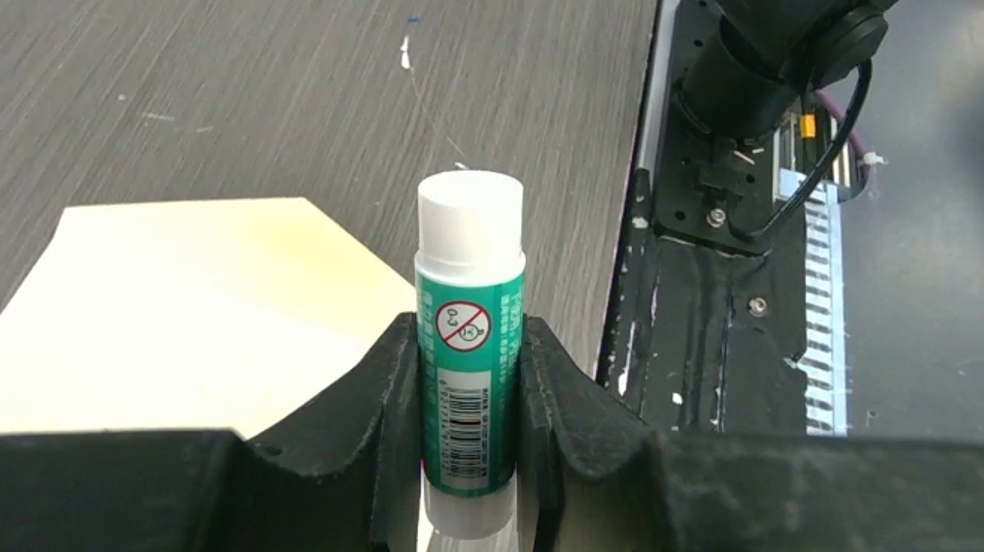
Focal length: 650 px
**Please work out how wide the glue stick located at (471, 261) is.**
1.7 centimetres

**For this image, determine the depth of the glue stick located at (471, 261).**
10.6 centimetres

